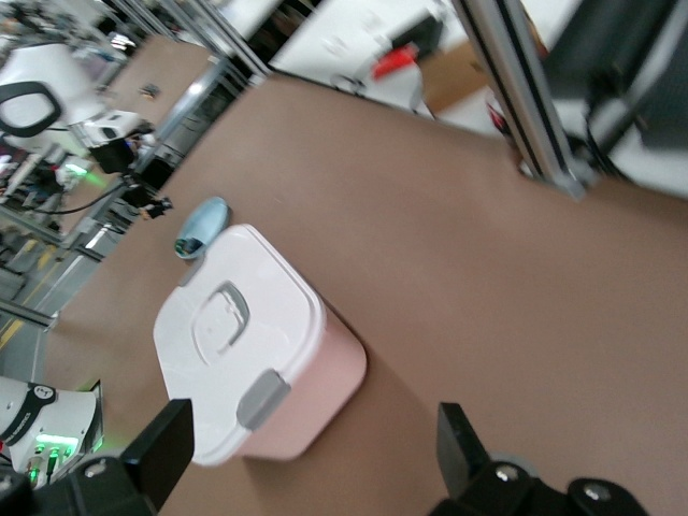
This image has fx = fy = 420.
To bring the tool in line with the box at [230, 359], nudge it left.
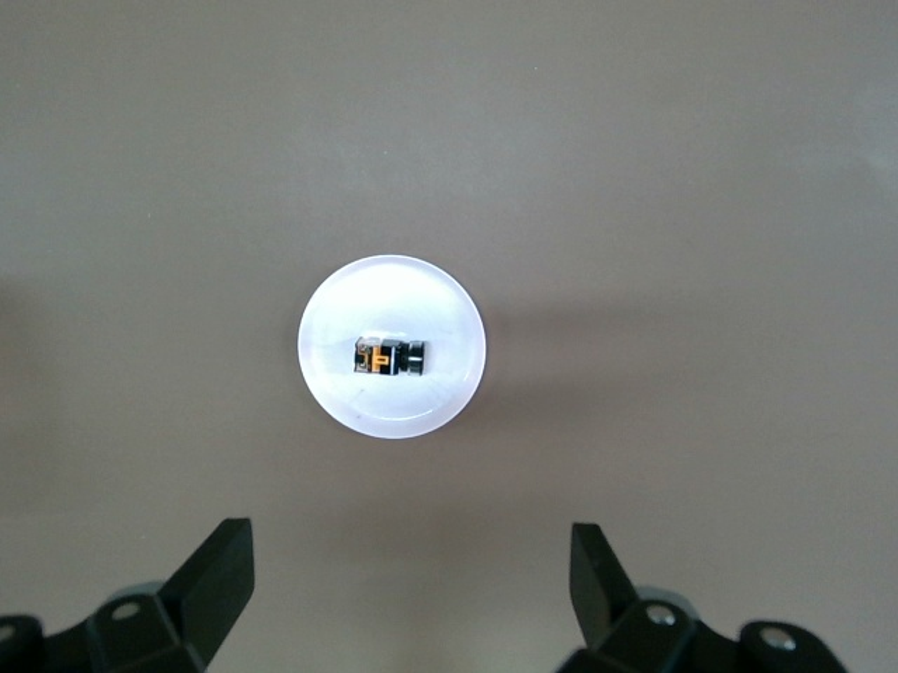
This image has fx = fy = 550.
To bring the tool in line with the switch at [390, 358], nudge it left.
